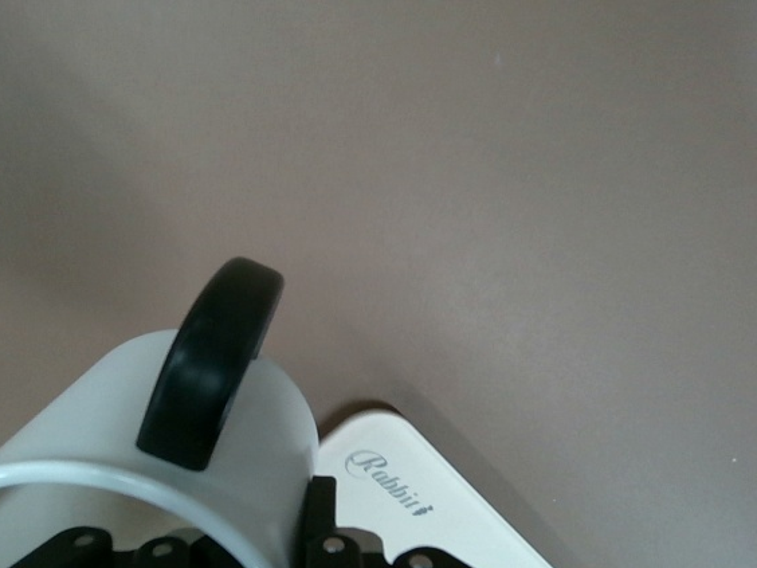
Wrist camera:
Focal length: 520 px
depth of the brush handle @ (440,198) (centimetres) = no brush handle in this image
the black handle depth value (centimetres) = 10
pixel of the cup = (126,455)
